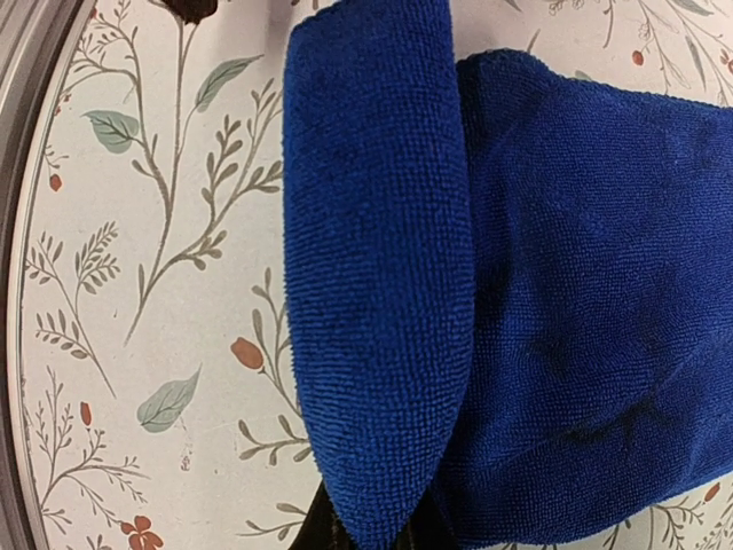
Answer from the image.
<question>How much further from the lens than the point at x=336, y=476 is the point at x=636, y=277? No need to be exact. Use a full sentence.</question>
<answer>Relative to the camera, the point at x=636, y=277 is deeper than the point at x=336, y=476 by 29 mm.</answer>
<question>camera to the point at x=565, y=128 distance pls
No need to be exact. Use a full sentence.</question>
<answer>From where the picture was taken, the point at x=565, y=128 is about 98 mm away.</answer>
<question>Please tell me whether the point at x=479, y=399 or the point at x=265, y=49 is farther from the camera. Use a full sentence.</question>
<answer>Comparing how far the point at x=479, y=399 and the point at x=265, y=49 are from the camera, the farther is the point at x=265, y=49.</answer>
